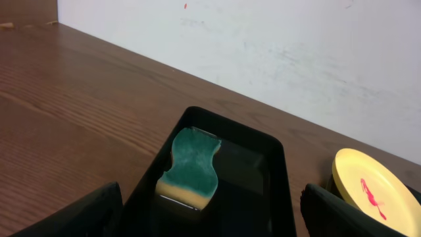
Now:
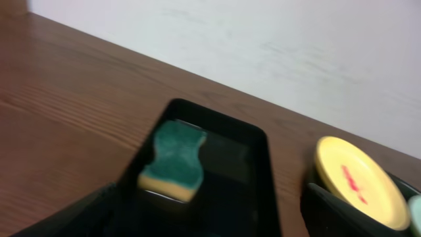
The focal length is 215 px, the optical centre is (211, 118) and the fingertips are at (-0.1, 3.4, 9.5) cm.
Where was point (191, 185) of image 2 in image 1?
[206, 193]
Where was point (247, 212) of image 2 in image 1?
[261, 222]
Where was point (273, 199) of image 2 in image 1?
[288, 210]
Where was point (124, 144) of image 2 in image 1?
[142, 150]
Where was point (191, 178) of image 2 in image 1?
[206, 186]
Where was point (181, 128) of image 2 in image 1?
[197, 136]
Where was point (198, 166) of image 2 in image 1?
[214, 174]
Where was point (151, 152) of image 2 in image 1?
[169, 159]
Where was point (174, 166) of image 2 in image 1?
[190, 174]
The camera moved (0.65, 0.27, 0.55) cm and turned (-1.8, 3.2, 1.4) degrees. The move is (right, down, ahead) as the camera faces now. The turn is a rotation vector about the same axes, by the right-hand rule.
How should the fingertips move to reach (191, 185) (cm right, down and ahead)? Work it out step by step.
Match in image 1: (206, 193)
Lens distortion: small
Without the rotation = (206, 193) rotated by (1.8, -3.2, -1.4) degrees = (196, 186)
Shift in x = 196 - 191 = 5 px, too small to triangulate
Depth by eye ~ 25.7 cm
Right of the camera = (x - centre x) * depth / focal length = (191 - 211) * 25.7 / 215 = -2.4 cm
Down from the camera = (y - centre y) * depth / focal length = (185 - 118) * 25.7 / 215 = 8.0 cm
Offset = (right, down, depth) - fingertips = (-2.4, 8.0, 25.7) - (-0.1, 3.4, 9.5) = (-2.3, 4.6, 16.2) cm
If I closed now, would that point be between the fingertips? no
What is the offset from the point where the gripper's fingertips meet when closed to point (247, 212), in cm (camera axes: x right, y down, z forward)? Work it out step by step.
Match in image 1: (261, 222)
Lens distortion: small
Without the rotation = (261, 222) rotated by (1.8, -3.2, -1.4) degrees = (250, 212)
Shift in x = 250 - 247 = 3 px, too small to triangulate
Depth by eye ~ 28.7 cm
Right of the camera ~ 4.7 cm
Down from the camera ~ 12.7 cm
Offset = (right, down, depth) - fingertips = (4.7, 12.7, 28.7) - (-0.1, 3.4, 9.5) = (4.8, 9.3, 19.2) cm
If I closed now, would that point be between the fingertips? no
